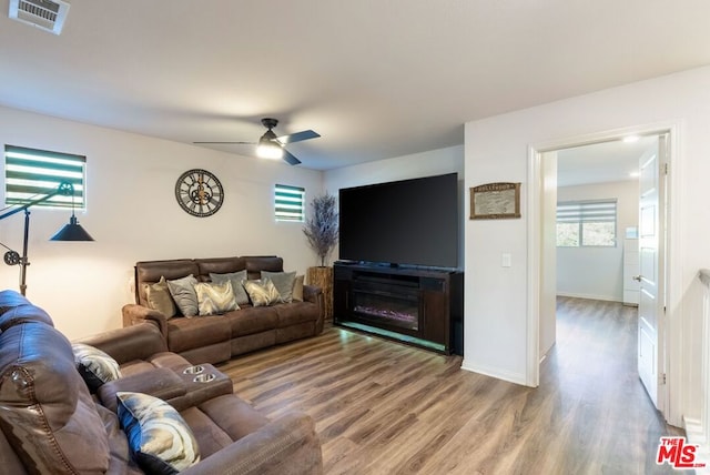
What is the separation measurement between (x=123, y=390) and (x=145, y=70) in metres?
2.14

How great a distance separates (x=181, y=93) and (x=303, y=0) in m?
1.63

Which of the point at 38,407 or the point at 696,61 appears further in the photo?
the point at 696,61

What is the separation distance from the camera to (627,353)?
12.8 feet

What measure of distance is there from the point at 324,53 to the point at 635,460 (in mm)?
3249

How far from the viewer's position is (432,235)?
410 centimetres

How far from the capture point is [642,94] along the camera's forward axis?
2.55 meters

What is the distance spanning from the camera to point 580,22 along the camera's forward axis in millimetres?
1862

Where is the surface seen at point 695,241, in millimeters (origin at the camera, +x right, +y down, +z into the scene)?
(2443, 28, 2369)

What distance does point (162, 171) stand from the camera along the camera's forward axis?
4.19 meters

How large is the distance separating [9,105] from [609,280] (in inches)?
386

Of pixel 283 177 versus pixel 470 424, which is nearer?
pixel 470 424

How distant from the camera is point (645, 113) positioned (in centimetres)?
254

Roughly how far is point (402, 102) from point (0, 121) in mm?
3807

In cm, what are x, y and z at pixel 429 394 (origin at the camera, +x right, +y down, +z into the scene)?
(66, 139, 293)

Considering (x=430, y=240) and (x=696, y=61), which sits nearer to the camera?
(x=696, y=61)

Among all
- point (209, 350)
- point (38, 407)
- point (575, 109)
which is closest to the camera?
point (38, 407)

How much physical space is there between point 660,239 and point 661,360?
93 cm

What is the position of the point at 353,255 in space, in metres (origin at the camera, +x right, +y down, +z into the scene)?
(-0.03, 0.28, 5.08)

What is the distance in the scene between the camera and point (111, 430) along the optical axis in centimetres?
133

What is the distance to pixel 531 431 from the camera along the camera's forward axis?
2373 millimetres

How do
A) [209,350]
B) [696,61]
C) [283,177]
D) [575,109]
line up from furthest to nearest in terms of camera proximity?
1. [283,177]
2. [209,350]
3. [575,109]
4. [696,61]

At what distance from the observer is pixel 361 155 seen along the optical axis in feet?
16.4
